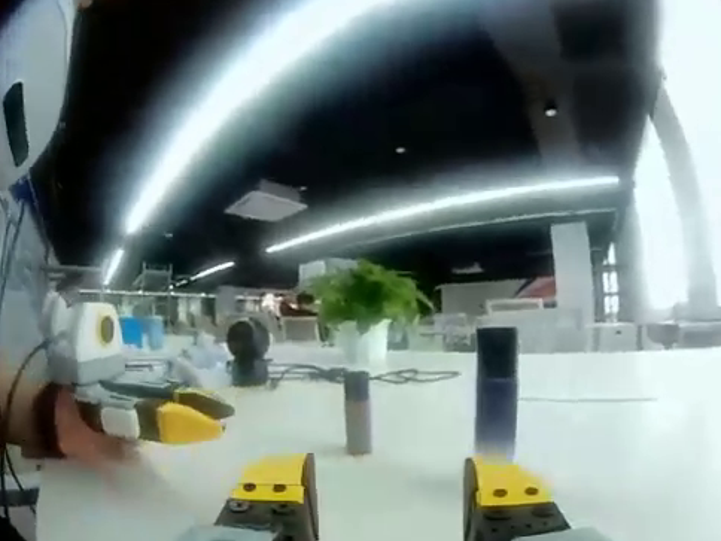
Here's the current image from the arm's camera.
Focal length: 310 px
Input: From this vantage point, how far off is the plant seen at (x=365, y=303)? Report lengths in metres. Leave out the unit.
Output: 0.920
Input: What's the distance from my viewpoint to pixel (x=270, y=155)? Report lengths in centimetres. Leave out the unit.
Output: 319.4
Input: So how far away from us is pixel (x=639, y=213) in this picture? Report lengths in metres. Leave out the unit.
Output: 2.628
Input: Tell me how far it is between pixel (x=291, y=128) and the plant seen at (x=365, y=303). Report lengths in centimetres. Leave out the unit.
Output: 249.8
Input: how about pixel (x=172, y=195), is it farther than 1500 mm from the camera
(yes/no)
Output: yes
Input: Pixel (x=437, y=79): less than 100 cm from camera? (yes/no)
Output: no
